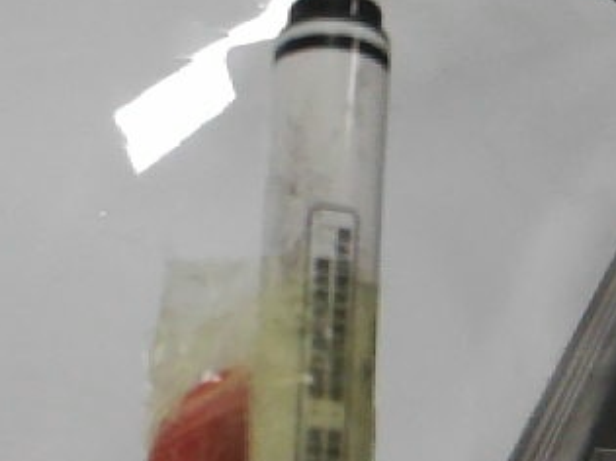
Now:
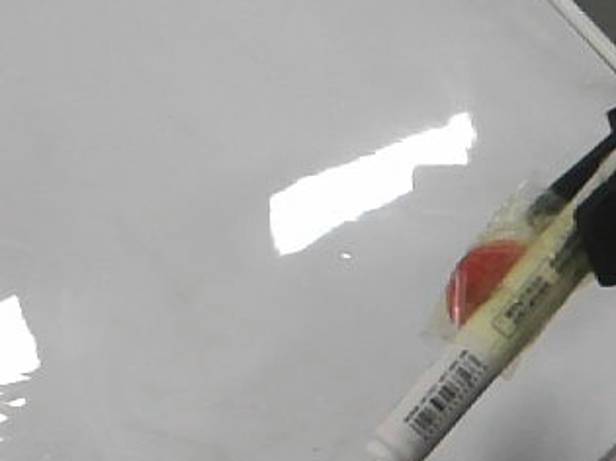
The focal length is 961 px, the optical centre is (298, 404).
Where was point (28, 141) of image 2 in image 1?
out of view
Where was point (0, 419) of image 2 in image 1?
out of view
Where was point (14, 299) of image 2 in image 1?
out of view
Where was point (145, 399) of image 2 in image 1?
out of view
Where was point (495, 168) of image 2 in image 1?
hidden
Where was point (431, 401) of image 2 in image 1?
moved
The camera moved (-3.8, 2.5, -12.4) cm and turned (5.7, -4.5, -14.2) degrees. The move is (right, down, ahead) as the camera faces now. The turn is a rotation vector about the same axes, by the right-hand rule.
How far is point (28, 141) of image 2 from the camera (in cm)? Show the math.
Match in image 1: out of view, so can't triangulate
Depth by eye ≈ 33.4 cm
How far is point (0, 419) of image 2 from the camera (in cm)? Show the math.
Match in image 1: out of view, so can't triangulate
Depth by eye ≈ 27.8 cm
